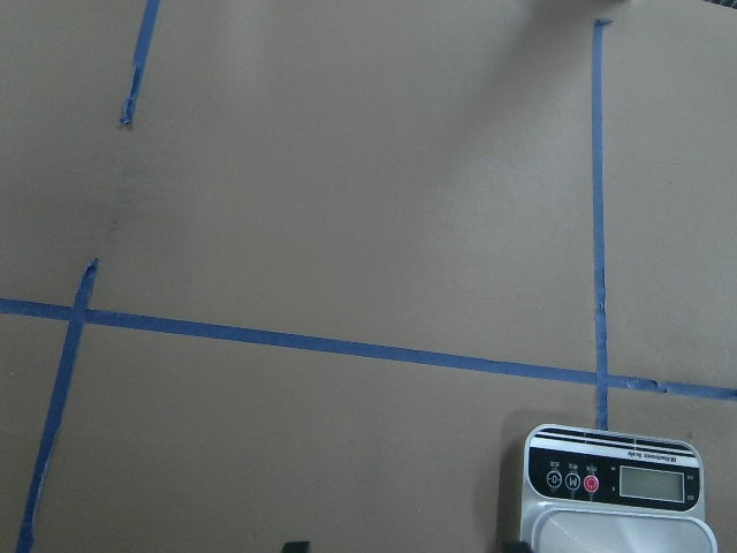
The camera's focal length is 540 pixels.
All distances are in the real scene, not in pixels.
**how far the spot at pixel (37,108) from the spot at pixel (218,24)**
Estimated: 155mm.

**Estimate the distance between the camera and the spot at pixel (658,191).**
Estimated at 485mm.

**Roughly how far is the spot at pixel (658,191) from the spot at pixel (121,161) in the actual scene?**
Roughly 456mm in a straight line.

**The spot at pixel (24,368) — depth?**
That's 360mm.

